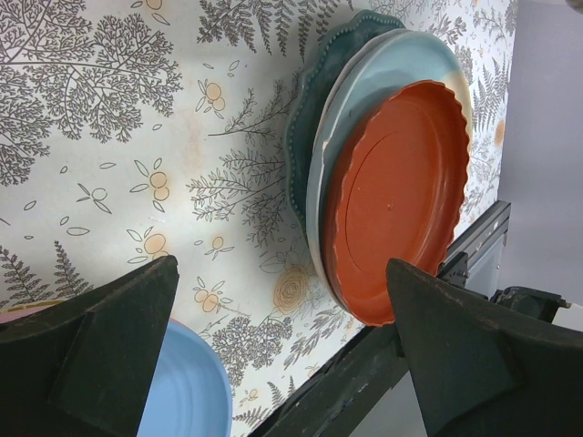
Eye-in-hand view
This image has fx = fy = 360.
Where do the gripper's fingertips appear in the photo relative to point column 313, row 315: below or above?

Above.

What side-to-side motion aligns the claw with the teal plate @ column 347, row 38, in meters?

0.043 m to the right.

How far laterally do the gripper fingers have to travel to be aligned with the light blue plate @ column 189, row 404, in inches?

2.1 in to the left.

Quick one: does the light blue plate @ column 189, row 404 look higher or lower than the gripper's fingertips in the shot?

Lower.

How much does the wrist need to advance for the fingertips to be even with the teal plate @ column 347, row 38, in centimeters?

~16.6 cm.

